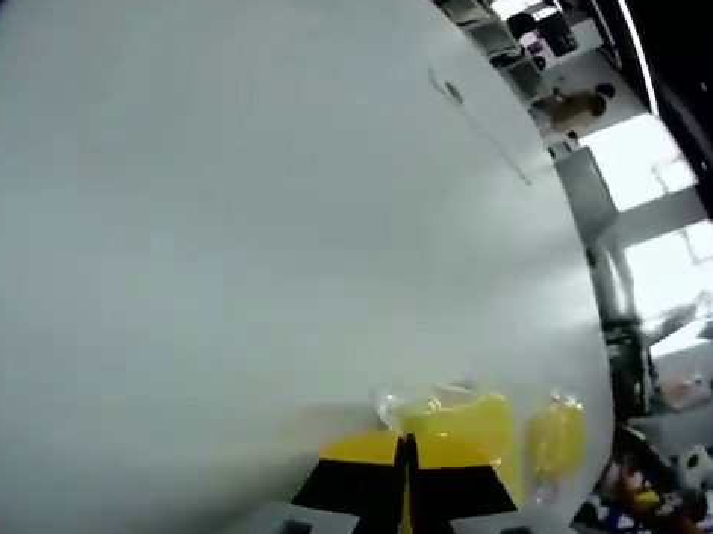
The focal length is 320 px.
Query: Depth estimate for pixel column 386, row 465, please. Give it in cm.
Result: 8.1
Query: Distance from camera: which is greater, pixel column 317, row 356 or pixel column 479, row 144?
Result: pixel column 479, row 144
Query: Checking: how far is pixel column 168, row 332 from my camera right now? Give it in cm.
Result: 9.9
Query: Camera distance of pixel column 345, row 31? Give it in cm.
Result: 24.1
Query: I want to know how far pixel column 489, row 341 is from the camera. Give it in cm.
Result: 23.4
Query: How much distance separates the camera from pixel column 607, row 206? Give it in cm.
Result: 116.7
